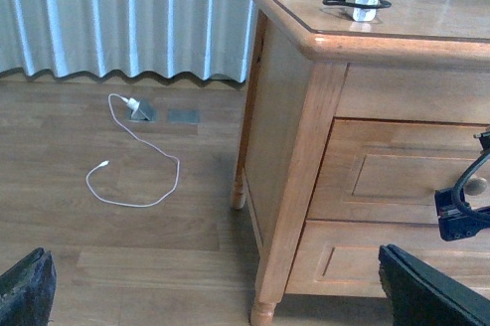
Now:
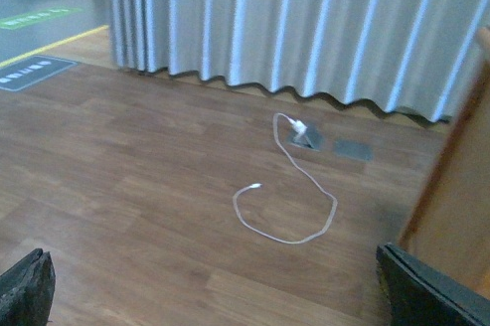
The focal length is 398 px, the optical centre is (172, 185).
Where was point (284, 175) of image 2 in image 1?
[129, 149]
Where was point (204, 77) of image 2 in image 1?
[29, 72]
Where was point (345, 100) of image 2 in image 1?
[168, 75]
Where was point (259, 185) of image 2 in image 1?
[108, 162]
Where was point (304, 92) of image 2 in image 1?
[131, 73]
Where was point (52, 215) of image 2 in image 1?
out of view
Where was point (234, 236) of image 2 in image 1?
[94, 213]
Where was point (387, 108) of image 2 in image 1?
[204, 77]
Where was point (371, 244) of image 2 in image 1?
[215, 190]
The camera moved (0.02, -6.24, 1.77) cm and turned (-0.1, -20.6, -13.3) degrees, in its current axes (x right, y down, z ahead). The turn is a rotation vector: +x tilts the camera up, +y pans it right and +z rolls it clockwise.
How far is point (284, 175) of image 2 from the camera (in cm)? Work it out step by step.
In image 1: (129, 149)
Lens distortion: small
Without the rotation = (129, 149) rotated by (0.1, 20.6, 13.3) degrees = (283, 155)
Disparity in y = 155 − 175 = -20 px
Pixels from centre = 155 − 185 = -30 px
Depth = (focal length × move down − pixels from centre × move ahead) ÷ disparity = (398 × (-6.24) − (-30) × 1.77) ÷ (-20) = (-2483.52 − (-53.1)) ÷ (-20) = -2430.42 ÷ (-20) = 121.5 cm
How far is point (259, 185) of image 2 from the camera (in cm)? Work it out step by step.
In image 1: (108, 162)
Lens distortion: small
Without the rotation = (108, 162) rotated by (0.1, 20.6, 13.3) degrees = (259, 164)
Disparity in y = 164 − 185 = -21 px
Pixels from centre = 164 − 185 = -21 px
Depth = (focal length × move down − pixels from centre × move ahead) ÷ disparity = (398 × (-6.24) − (-21) × 1.77) ÷ (-21) = (-2483.52 − (-37.17)) ÷ (-21) = -2446.35 ÷ (-21) = 116.5 cm
